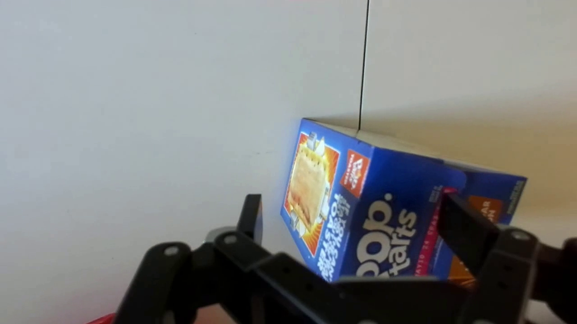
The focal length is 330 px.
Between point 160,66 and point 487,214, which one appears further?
point 160,66

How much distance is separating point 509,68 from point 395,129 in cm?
12.7

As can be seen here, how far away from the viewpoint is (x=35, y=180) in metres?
0.246

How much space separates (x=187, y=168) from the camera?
0.267 metres

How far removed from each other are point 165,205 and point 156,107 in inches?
3.13

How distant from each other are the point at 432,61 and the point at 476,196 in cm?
16.2

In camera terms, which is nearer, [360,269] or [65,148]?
[360,269]

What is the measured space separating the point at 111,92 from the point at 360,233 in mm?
203

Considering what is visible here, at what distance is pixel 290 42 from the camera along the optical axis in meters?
0.262

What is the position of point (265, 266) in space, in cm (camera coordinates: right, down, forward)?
(-0.7, 2.9, 9.3)

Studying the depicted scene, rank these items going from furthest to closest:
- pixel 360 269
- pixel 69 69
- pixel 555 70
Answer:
pixel 555 70
pixel 69 69
pixel 360 269

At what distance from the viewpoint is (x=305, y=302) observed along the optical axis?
0.079 metres

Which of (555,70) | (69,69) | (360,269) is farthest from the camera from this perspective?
(555,70)

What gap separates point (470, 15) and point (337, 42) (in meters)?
0.126

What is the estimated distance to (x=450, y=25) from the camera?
0.949ft

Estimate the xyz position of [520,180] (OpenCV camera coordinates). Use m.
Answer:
(0.124, 0.009, 0.179)

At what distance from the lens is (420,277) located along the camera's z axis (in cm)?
9.9

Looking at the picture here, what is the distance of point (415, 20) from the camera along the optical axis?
28.1cm

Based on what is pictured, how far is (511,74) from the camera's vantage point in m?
0.315

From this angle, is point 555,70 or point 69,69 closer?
point 69,69

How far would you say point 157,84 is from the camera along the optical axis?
0.248 m

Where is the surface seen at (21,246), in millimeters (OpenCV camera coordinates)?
(-206, 64, 254)

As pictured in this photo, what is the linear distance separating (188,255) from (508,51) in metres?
0.337
